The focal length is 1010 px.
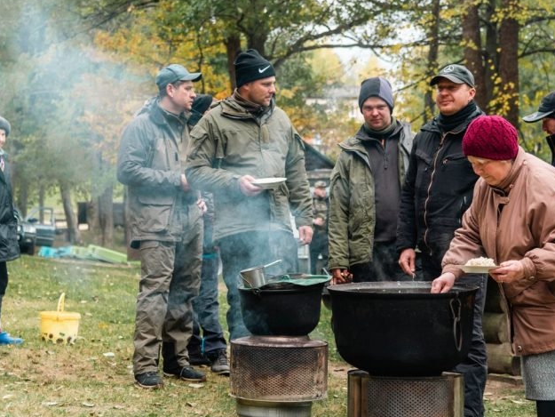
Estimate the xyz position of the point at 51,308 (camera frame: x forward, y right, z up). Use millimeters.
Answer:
(11850, -2617, -1151)

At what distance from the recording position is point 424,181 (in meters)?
5.89

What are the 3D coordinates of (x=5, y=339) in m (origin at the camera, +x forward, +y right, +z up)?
(8.53, -2.26, -1.08)

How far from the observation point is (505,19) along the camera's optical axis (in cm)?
1785

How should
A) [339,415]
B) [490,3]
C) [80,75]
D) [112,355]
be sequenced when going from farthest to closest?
[80,75] > [490,3] > [112,355] > [339,415]

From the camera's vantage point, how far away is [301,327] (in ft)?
18.5

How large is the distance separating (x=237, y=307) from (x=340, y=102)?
28.9m

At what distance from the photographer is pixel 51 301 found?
12.7 m

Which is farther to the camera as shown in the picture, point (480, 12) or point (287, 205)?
point (480, 12)

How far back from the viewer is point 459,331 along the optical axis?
4.59 metres

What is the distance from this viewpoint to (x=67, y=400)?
6.38 m

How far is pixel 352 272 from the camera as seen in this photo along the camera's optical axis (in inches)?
262

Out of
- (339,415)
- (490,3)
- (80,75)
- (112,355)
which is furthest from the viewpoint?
(80,75)

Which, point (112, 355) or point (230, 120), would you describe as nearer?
point (230, 120)

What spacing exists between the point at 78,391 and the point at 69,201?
96.8ft

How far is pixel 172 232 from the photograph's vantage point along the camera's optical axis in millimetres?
6824

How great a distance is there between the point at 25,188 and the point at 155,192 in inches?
1259

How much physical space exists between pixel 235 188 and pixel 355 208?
0.80 m

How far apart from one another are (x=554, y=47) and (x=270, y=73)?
16310mm

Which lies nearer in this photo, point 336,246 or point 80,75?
point 336,246

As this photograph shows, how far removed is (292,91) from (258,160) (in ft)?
63.6

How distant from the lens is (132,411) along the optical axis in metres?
6.09

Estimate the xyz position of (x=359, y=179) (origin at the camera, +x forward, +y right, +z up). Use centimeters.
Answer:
(657, 53, 19)
